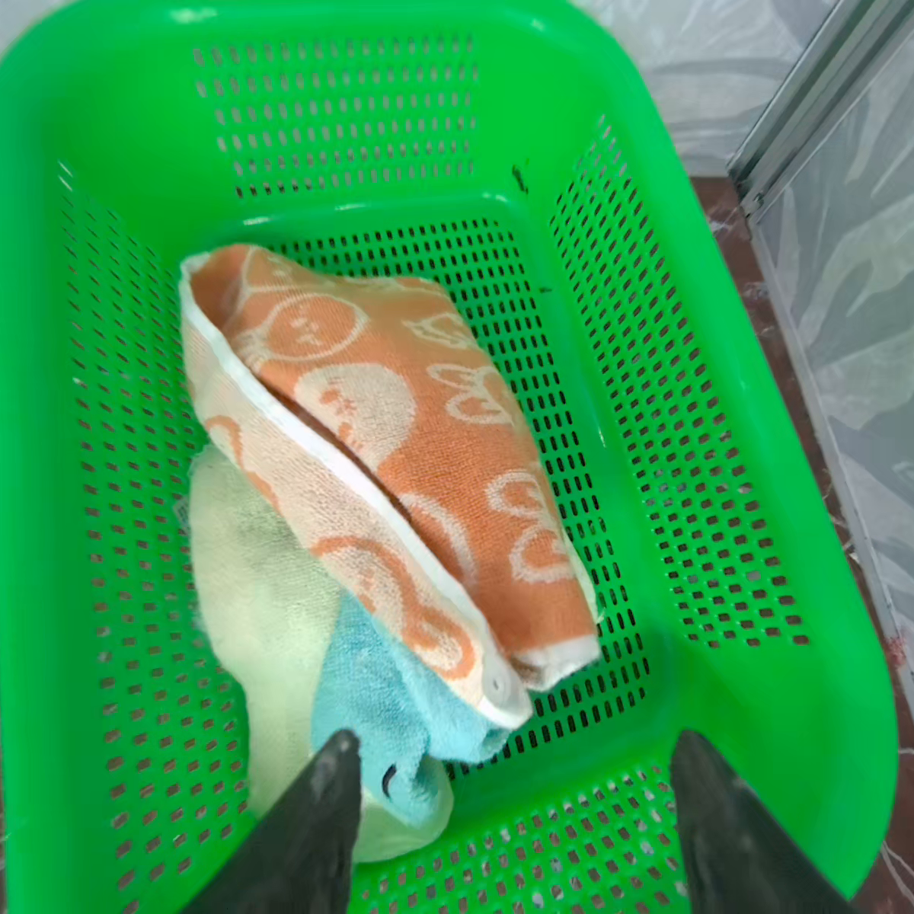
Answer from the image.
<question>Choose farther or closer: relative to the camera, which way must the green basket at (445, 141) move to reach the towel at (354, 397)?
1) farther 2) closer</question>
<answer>2)</answer>
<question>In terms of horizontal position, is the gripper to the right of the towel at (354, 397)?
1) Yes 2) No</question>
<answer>1)</answer>
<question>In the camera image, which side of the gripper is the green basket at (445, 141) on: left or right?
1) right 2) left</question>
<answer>2)</answer>
